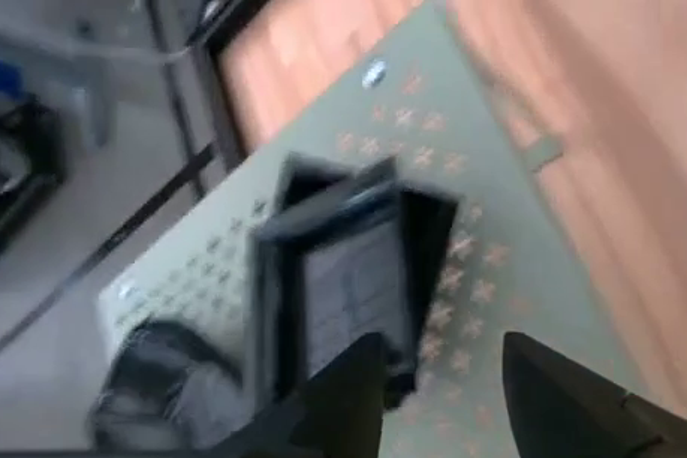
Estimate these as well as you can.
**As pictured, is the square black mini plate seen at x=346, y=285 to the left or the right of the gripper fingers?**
left

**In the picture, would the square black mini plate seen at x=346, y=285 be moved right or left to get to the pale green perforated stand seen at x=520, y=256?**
right

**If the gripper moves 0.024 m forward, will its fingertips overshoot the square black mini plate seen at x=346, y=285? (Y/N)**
N

